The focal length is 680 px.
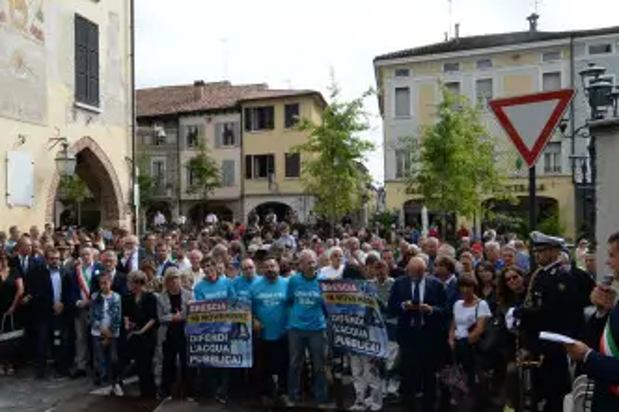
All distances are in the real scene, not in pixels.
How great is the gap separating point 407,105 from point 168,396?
117ft

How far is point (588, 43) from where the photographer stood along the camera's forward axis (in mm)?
39172

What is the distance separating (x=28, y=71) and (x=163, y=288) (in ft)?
32.4

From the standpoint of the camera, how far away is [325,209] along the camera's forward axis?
3477cm

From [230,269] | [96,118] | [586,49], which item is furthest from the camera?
[586,49]

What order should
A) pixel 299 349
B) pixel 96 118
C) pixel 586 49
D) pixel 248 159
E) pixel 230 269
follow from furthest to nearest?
pixel 248 159, pixel 586 49, pixel 96 118, pixel 230 269, pixel 299 349

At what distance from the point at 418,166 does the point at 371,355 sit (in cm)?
3122

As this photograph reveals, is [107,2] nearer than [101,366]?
No

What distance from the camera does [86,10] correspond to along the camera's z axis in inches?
745

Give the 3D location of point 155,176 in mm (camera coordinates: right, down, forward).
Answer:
(-10809, -2060, 46379)

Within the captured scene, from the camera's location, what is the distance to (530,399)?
767 centimetres

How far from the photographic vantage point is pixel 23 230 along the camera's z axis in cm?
1562

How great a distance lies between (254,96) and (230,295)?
39.0 metres

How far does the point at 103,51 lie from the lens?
1970 centimetres

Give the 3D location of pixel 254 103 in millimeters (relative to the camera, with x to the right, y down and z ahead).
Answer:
(-3887, -6876, 45873)

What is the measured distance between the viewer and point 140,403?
8.08 meters

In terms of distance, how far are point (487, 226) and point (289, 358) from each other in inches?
1112

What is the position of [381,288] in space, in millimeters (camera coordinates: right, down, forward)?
(953, 1157, 9794)

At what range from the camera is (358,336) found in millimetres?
8256

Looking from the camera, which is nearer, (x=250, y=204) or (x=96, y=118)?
(x=96, y=118)

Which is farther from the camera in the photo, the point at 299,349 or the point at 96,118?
the point at 96,118

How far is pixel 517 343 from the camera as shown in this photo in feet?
25.2

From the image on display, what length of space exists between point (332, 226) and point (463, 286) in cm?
2747
